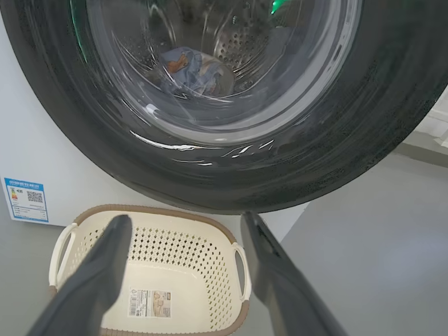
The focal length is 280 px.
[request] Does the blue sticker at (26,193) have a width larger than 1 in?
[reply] yep
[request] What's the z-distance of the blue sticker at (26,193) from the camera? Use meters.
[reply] It's roughly 0.491 m from the lens.
